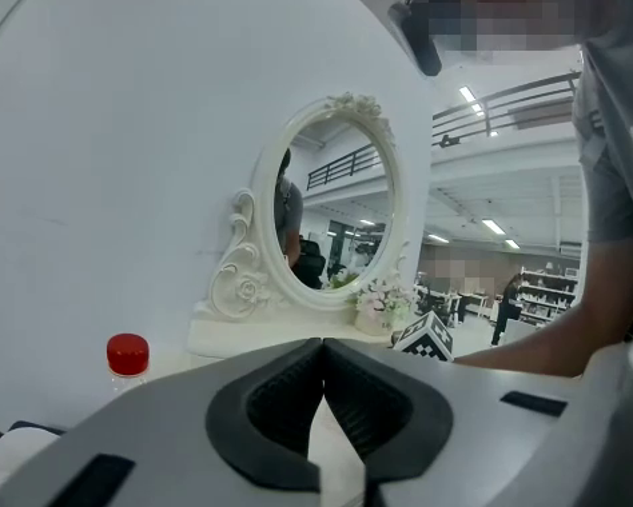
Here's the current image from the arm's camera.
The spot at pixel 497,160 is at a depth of 5.7 feet.
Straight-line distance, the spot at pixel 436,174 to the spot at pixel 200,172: 9.9 feet.
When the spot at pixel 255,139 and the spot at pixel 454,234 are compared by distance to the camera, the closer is the spot at pixel 255,139.
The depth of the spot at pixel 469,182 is 7.5 feet.
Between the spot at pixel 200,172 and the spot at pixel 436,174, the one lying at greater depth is the spot at pixel 436,174.
